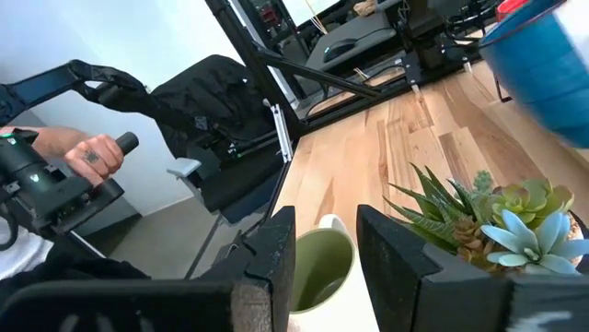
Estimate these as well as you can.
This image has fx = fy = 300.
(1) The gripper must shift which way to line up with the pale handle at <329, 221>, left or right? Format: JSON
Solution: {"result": "right"}
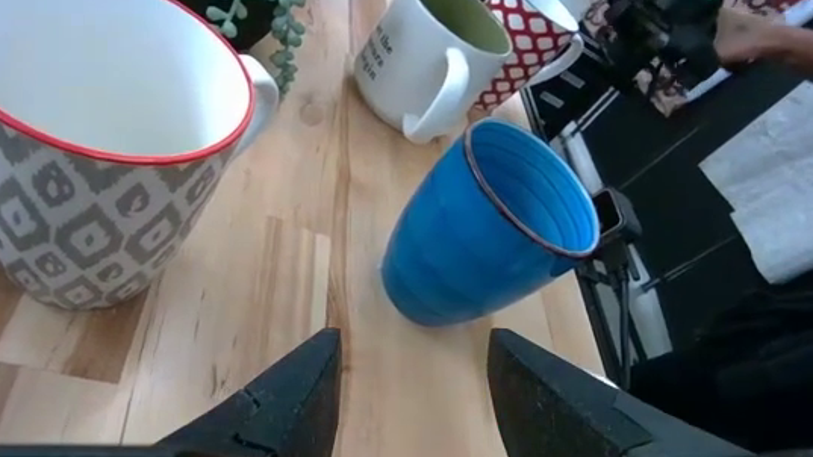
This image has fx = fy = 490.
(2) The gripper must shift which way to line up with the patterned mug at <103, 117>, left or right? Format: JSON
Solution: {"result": "left"}
